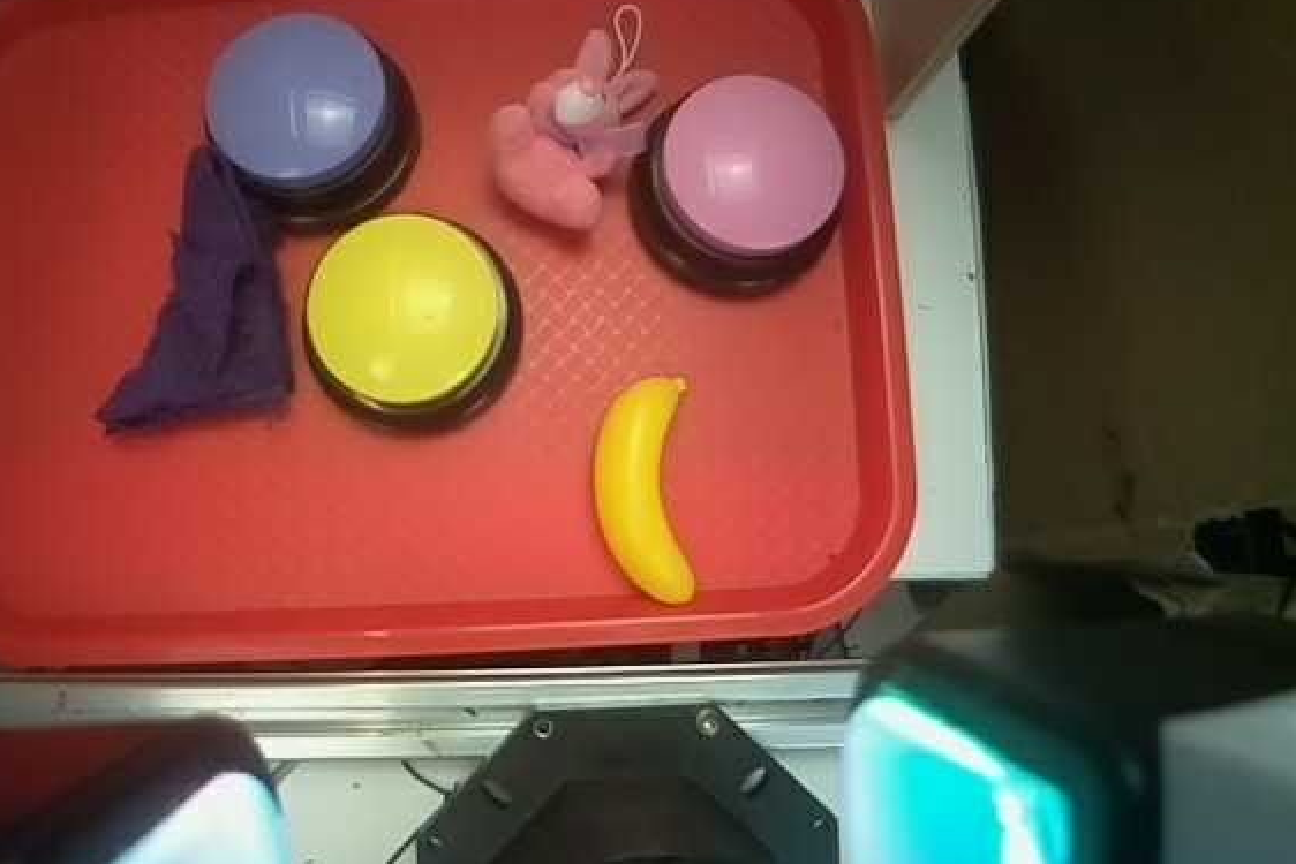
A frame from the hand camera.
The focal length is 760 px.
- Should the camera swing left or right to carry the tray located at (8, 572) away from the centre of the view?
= right
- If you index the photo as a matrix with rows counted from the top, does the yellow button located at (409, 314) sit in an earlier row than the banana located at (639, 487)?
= yes
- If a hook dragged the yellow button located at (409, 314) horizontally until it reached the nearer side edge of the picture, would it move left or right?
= left
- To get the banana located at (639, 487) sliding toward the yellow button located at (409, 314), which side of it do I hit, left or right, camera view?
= right
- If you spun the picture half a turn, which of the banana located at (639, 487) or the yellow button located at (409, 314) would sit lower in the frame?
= the yellow button
